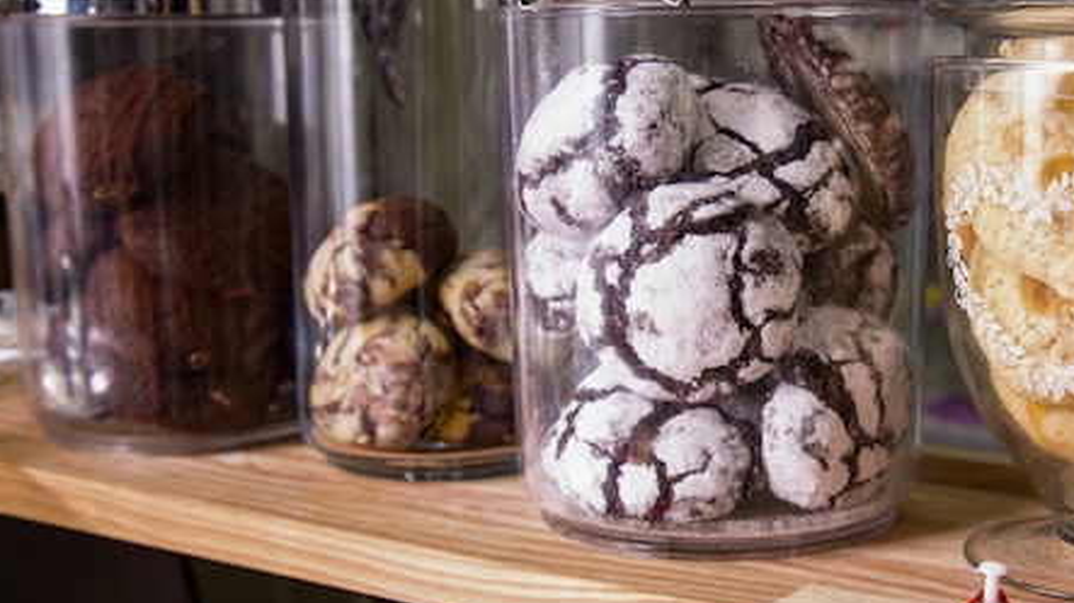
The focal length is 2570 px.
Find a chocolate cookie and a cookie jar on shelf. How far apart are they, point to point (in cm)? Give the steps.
Chocolate cookie: pixel (689, 291), depth ≈ 75.7 cm
Cookie jar on shelf: pixel (716, 185), depth ≈ 76.8 cm
Difference in the image plane ≈ 3.3 cm
Depth difference = 76.8 - 75.7 = 1.1 cm
Straight-line distance = √(difference in the image plane² + depth difference²) = √(3.3² + 1.1²) = 3.5 cm
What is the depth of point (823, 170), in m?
0.779
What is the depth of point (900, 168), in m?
0.811
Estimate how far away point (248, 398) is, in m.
0.954
